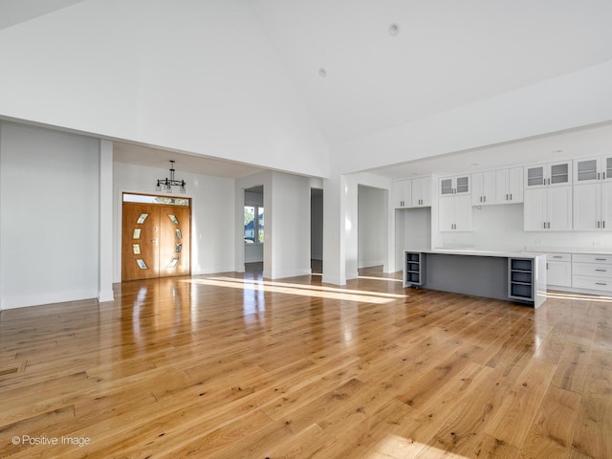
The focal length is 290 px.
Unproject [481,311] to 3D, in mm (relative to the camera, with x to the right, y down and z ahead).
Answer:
(2634, 1227, 4352)

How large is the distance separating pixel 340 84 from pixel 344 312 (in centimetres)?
392

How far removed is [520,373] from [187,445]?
8.48 feet

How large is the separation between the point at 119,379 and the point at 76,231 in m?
3.75

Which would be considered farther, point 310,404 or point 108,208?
point 108,208

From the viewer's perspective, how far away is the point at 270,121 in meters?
5.52

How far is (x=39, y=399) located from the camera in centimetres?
206

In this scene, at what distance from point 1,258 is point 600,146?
9.98 m

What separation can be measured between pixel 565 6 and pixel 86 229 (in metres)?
7.24

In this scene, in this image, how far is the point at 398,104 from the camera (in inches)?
195

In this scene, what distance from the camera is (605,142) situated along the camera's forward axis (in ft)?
15.9

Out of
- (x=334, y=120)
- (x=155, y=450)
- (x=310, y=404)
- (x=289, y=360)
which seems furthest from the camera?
(x=334, y=120)

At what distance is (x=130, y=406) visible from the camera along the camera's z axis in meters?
1.96

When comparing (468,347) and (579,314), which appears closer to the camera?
(468,347)

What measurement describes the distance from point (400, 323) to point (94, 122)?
15.2ft

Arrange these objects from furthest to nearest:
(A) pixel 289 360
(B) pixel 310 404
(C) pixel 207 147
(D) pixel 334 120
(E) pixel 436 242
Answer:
(E) pixel 436 242 > (D) pixel 334 120 > (C) pixel 207 147 > (A) pixel 289 360 > (B) pixel 310 404

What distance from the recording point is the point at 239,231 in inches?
342

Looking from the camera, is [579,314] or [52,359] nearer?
[52,359]

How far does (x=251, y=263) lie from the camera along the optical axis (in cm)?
1115

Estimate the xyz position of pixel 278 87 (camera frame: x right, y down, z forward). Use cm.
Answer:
(-52, -272, 556)

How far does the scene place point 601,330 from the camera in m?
3.46

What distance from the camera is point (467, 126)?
4.43 meters

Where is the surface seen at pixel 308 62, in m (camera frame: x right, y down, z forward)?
(0.04, -2.97, 5.16)
